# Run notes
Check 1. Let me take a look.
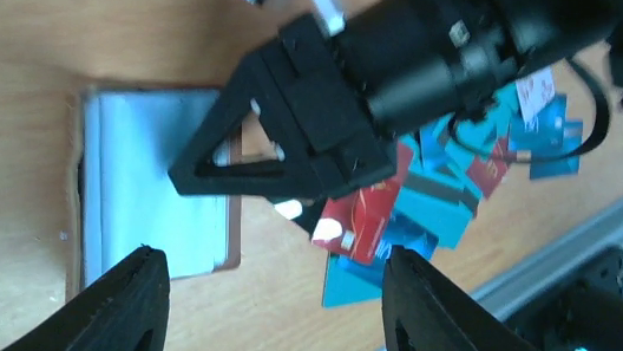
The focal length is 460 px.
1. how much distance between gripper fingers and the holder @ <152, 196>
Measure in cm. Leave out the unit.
14.3
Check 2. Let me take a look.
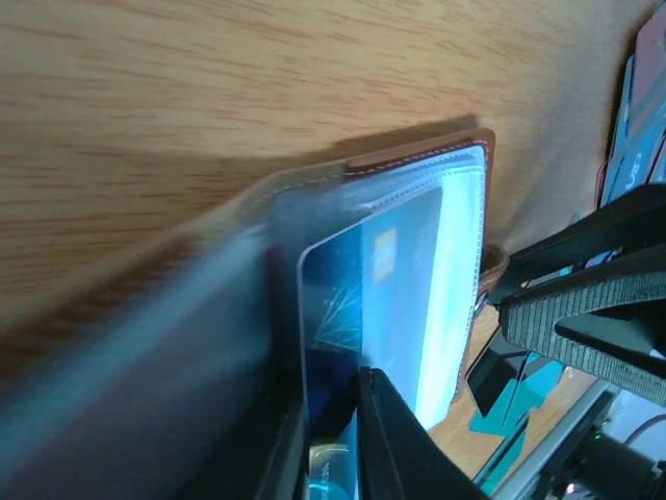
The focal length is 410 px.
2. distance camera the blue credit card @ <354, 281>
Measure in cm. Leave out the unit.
8.5
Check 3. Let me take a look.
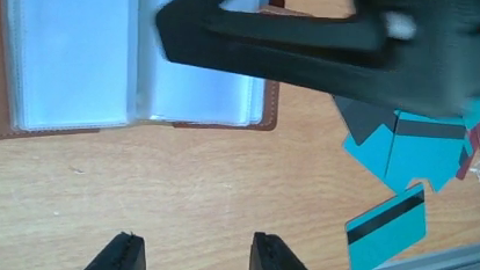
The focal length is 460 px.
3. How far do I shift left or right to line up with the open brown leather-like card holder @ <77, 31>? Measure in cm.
5.9 left
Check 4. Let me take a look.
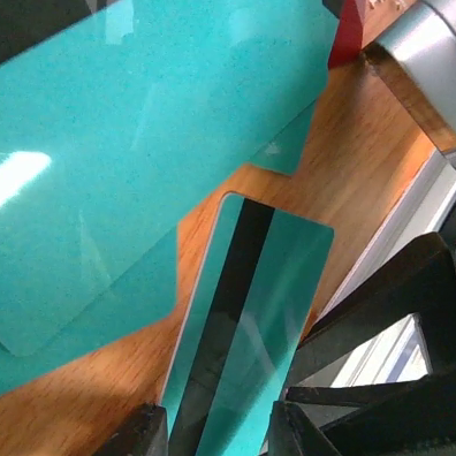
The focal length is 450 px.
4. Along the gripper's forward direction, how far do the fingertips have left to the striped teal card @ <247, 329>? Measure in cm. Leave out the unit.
2.3
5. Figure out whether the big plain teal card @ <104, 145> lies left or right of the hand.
left
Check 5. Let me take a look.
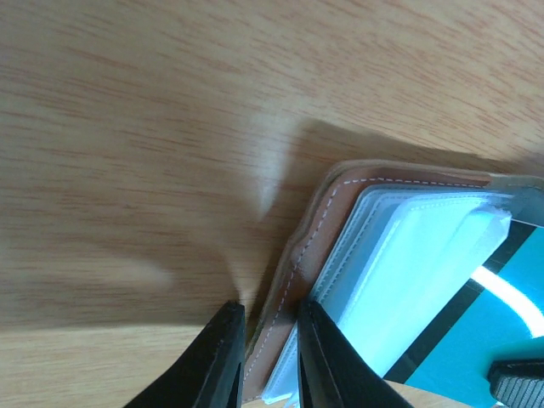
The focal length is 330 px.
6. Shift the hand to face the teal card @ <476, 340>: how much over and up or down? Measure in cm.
7.6 right, 2.8 down
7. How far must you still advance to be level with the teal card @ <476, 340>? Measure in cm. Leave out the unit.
1.8
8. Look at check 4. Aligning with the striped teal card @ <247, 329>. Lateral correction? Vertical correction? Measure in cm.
0.7 right, 1.0 up
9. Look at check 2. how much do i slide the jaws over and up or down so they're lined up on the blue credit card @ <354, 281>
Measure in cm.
0.4 right, 2.8 up
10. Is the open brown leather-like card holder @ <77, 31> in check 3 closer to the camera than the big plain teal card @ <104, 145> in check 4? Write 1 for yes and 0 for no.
0
